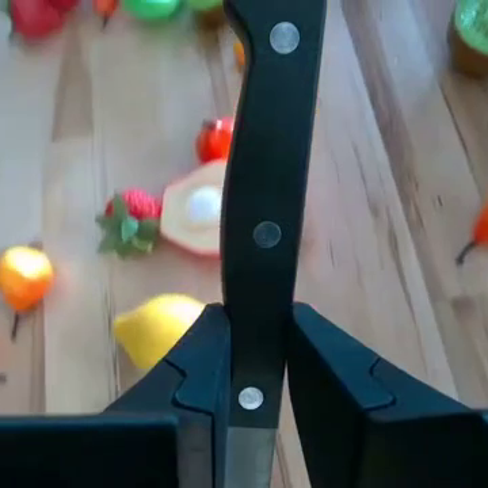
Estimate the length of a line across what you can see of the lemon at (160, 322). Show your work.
Real size ≈ 4.3 cm
Edges: (125, 348), (194, 298)
Size in the image = √((194 - 125)² + (348 - 298)²) = 85 px
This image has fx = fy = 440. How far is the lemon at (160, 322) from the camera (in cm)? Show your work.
Depth = focal length × real size / size in the image = 440 × 4.3 / 85 = 22.3 cm
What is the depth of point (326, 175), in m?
0.266
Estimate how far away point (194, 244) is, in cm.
23.4
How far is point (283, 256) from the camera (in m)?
0.092
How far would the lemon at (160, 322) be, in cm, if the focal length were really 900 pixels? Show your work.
Depth = focal length × real size / size in the image = 900 × 4.3 / 85 = 45.5 cm
